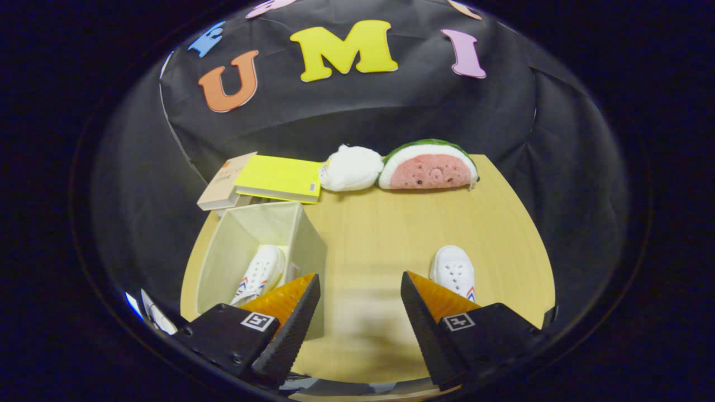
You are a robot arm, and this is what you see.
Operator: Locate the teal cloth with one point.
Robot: I don't see any teal cloth in this image.
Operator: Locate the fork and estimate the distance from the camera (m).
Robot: I can't spot any fork.
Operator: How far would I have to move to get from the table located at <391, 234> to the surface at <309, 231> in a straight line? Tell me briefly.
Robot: Close to 0.182 metres.
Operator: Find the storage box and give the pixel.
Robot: <301, 234>
